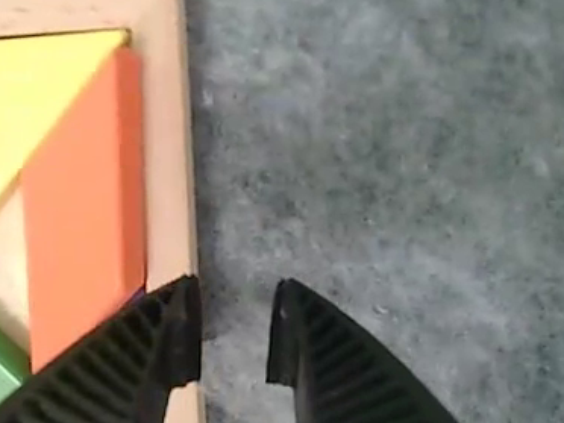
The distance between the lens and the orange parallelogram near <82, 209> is 141 mm.
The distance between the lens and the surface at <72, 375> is 99 mm.
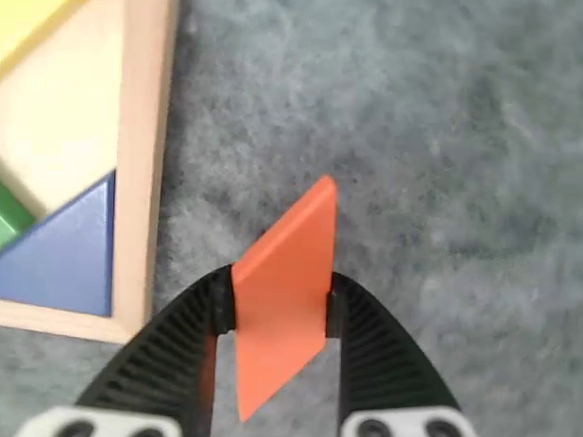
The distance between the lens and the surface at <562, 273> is 137 mm.
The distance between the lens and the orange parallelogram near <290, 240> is 107 mm.
